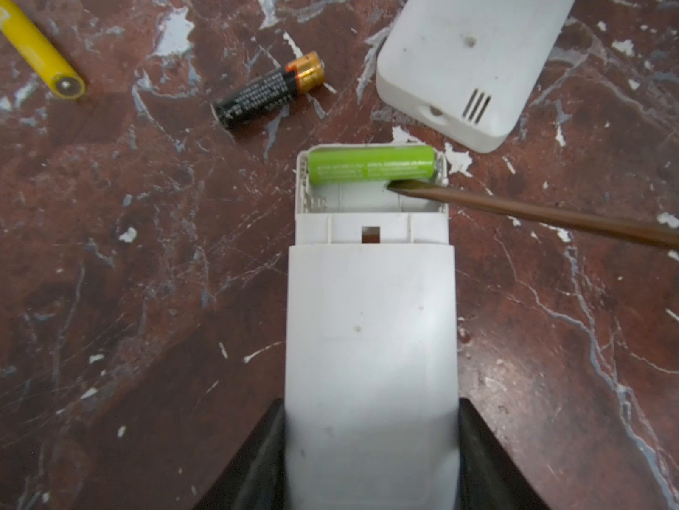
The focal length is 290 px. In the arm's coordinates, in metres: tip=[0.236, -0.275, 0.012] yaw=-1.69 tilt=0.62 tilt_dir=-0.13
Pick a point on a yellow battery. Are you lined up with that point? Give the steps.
Yellow battery: at (35, 51)
Spot straight below the gripper: (372, 419)
Gap right in the picture ≈ -0.124 m
Gap up in the picture ≈ 0.122 m
Picture right, in the arm's axes = (cos(yaw), sin(yaw)) = (cos(-1.69), sin(-1.69)) = (-0.119, -0.993)
Picture up, in the arm's axes = (-sin(yaw), cos(yaw)) = (0.993, -0.119)
Move = gap right × picture right + gap up × picture up = -0.124 × (-0.119, -0.993) + 0.122 × (0.993, -0.119) = (0.136, 0.109) m
Goal = tip + move = (0.236, -0.275) + (0.136, 0.109) = (0.372, -0.166) m
Length of the move = √(0.136² + 0.109²) = 0.174 m
Lined up (within 0.02 m)? 0.174 ≥ 0.02, so no
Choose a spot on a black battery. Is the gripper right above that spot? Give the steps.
Black battery: at (269, 90)
Spot straight below the gripper: (372, 419)
Gap right in the picture ≈ -0.037 m
Gap up in the picture ≈ 0.106 m
Picture right, in the arm's axes = (cos(yaw), sin(yaw)) = (cos(-1.69), sin(-1.69)) = (-0.119, -0.993)
Picture up, in the arm's axes = (-sin(yaw), cos(yaw)) = (0.993, -0.119)
Move = gap right × picture right + gap up × picture up = -0.037 × (-0.119, -0.993) + 0.106 × (0.993, -0.119) = (0.110, 0.024) m
Goal = tip + move = (0.236, -0.275) + (0.110, 0.024) = (0.346, -0.251) m
Length of the move = √(0.110² + 0.024²) = 0.113 m
Lined up (within 0.02 m)? 0.113 ≥ 0.02, so no
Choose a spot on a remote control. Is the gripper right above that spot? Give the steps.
Remote control: at (371, 330)
Spot straight below the gripper: (372, 419)
Gap right in the picture ≈ 0.000 m
Gap up in the picture ≈ 0.027 m
Picture right, in the arm's axes = (cos(yaw), sin(yaw)) = (cos(-1.69), sin(-1.69)) = (-0.119, -0.993)
Picture up, in the arm's axes = (-sin(yaw), cos(yaw)) = (0.993, -0.119)
Move = gap right × picture right + gap up × picture up = 0.000 × (-0.119, -0.993) + 0.027 × (0.993, -0.119) = (0.027, -0.003) m
Goal = tip + move = (0.236, -0.275) + (0.027, -0.003) = (0.263, -0.278) m
Length of the move = √(0.027² + (-0.003)²) = 0.027 m
Lined up (within 0.02 m)? 0.027 ≥ 0.02, so no
